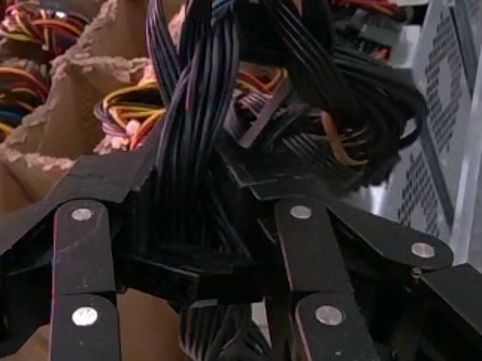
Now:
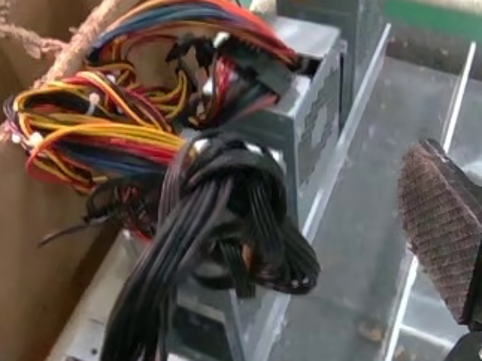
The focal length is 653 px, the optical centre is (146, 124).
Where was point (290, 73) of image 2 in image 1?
[395, 24]
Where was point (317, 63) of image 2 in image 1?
[423, 9]
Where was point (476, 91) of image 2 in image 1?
out of view
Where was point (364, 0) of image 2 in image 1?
out of view
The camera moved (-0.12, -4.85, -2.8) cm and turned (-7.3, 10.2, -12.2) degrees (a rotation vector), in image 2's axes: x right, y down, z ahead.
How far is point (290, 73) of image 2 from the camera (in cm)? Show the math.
In image 1: (395, 24)
Lens distortion: small
Corrected for the turn = (395, 24) rotated by (7.3, -10.2, 12.2) degrees = (297, -13)
Parallax in y = -13 - 73 = -86 px
Pixels from centre = -13 - 124 = -137 px
Depth = (focal length * move down - pixels from centre * move ahead) / parallax = (653 * (-4.85) - (-137) * (-2.8)) / (-86) = (-3167.05 - 383.6) / (-86) = -3550.65 / (-86) = 41.3 cm
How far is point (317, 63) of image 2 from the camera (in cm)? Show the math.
In image 1: (423, 9)
Lens distortion: small
Corrected for the turn = (423, 9) rotated by (7.3, -10.2, 12.2) degrees = (325, -21)
Parallax in y = -21 - 63 = -84 px
Pixels from centre = -21 - 124 = -145 px
Depth = (focal length * move down - pixels from centre * move ahead) / parallax = (653 * (-4.85) - (-145) * (-2.8)) / (-84) = (-3167.05 - 406) / (-84) = -3573.05 / (-84) = 42.5 cm
